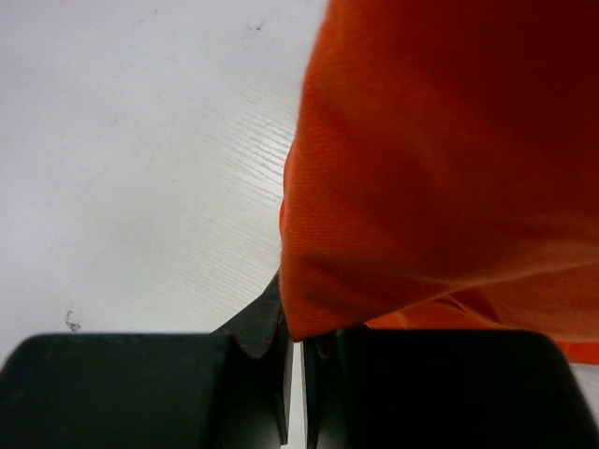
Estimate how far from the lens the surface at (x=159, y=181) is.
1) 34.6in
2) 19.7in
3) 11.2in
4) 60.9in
3
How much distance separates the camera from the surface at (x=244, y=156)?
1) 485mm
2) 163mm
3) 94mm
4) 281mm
4
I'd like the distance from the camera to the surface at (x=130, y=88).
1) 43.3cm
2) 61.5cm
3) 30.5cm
3
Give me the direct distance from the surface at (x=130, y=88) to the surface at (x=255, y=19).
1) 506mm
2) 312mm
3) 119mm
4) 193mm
3
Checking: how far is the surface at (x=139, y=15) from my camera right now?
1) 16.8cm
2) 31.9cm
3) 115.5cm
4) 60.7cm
2
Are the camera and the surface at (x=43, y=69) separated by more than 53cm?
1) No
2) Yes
1
